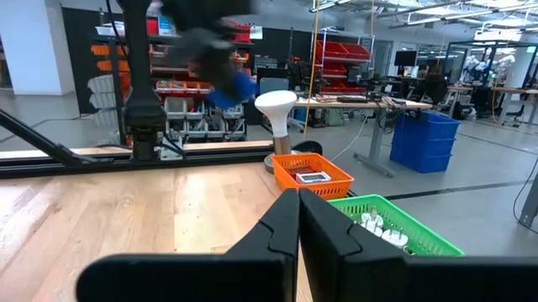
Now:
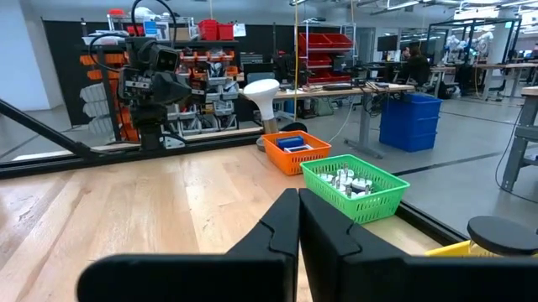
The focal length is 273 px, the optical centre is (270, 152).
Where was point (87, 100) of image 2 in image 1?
[94, 90]
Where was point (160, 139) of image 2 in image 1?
[155, 148]
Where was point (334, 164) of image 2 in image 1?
[358, 205]
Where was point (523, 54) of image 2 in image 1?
out of view
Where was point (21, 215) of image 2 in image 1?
out of view
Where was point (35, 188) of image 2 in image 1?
out of view
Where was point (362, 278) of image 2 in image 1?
on the gripper
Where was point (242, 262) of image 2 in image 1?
on the gripper
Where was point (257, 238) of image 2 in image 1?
on the gripper
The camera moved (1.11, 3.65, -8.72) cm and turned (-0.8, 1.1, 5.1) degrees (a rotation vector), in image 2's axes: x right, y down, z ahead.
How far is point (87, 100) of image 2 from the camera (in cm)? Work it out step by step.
In image 1: (94, 90)
Lens distortion: small
Corrected for the turn = (94, 90) rotated by (0.8, -1.1, -5.1) degrees = (81, 102)
Parallax in x = 81 - 87 = -6 px, too small to triangulate
Estimated depth ≈ 238.9 cm
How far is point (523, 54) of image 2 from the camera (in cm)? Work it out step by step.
In image 1: out of view, so can't triangulate
Estimated depth ≈ 393.1 cm
